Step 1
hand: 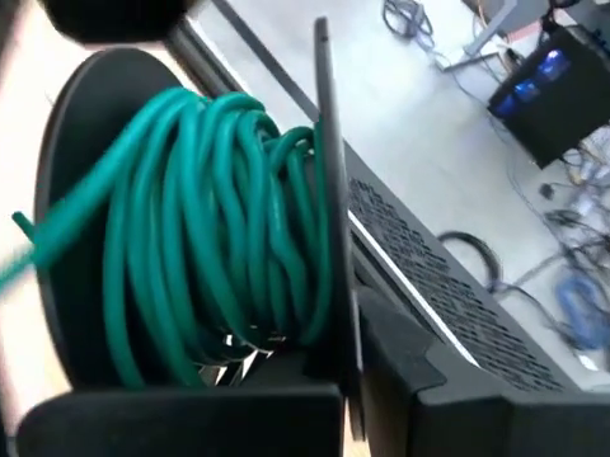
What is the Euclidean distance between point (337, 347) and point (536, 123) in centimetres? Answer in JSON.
{"answer_cm": 234}
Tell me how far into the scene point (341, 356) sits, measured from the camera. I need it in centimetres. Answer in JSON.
{"answer_cm": 7}
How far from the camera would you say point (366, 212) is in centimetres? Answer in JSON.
{"answer_cm": 59}
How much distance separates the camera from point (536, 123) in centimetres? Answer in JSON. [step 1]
{"answer_cm": 203}
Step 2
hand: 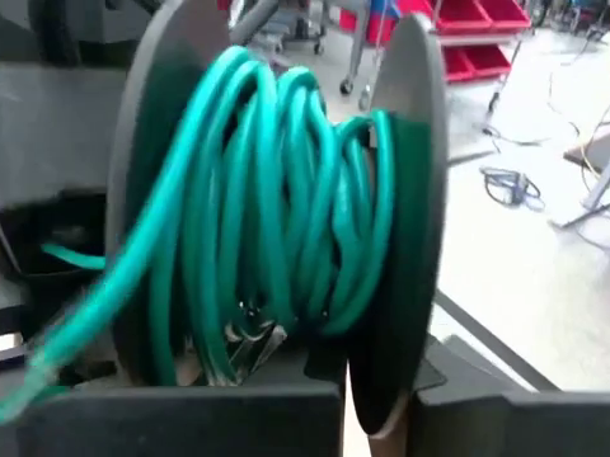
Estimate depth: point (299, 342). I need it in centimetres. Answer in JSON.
{"answer_cm": 7}
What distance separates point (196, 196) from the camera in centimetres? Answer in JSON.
{"answer_cm": 8}
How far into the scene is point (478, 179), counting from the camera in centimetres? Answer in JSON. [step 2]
{"answer_cm": 244}
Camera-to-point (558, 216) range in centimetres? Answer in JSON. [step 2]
{"answer_cm": 218}
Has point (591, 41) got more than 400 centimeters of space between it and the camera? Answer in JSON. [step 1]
{"answer": false}
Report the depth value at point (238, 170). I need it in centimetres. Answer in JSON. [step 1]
{"answer_cm": 8}
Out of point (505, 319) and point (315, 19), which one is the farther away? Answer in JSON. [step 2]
{"answer": "point (315, 19)"}
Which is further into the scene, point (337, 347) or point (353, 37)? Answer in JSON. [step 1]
{"answer": "point (353, 37)"}
